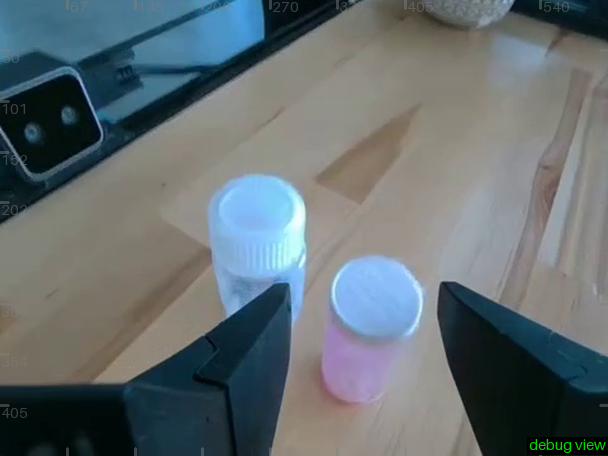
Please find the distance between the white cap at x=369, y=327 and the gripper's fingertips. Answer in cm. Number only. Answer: 0.8
